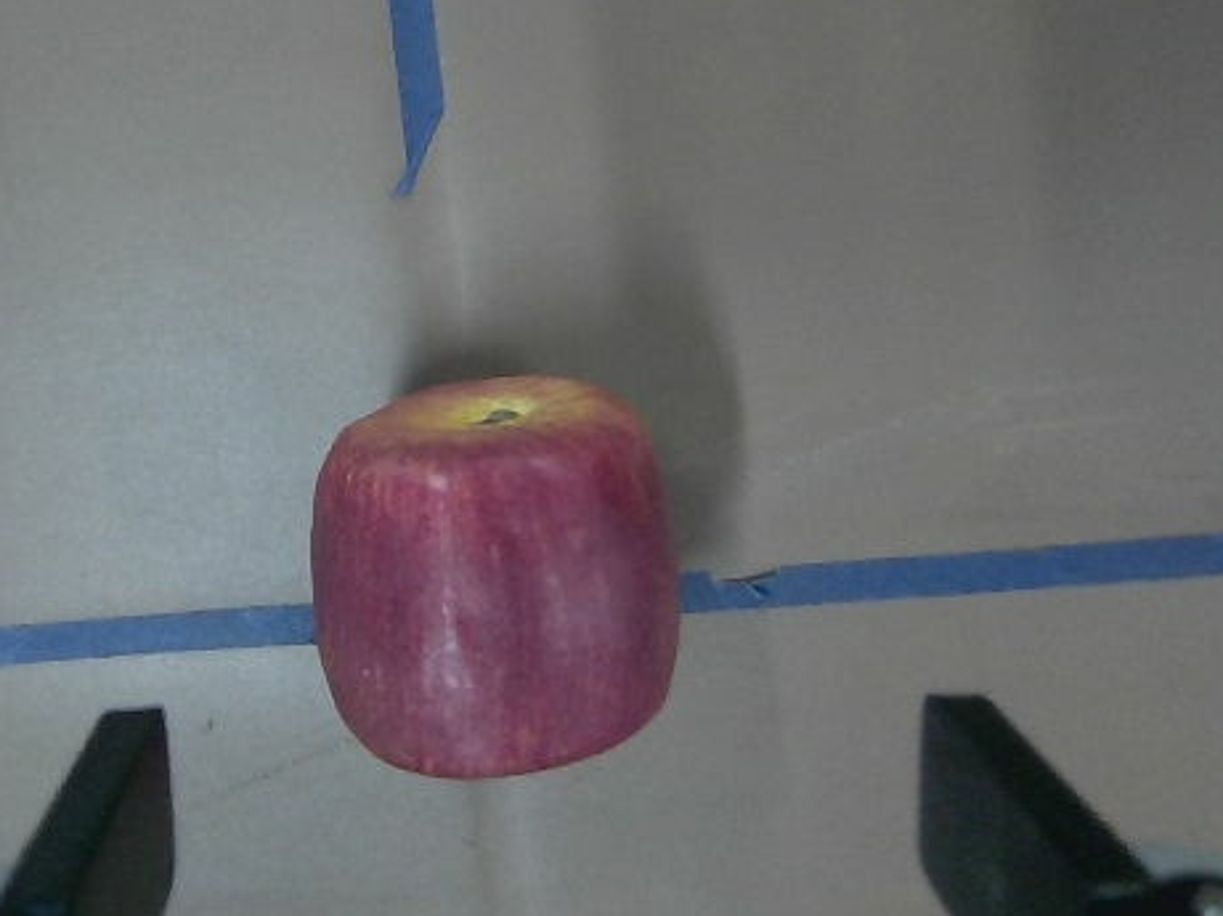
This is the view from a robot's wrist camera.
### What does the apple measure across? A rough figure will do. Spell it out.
seven centimetres

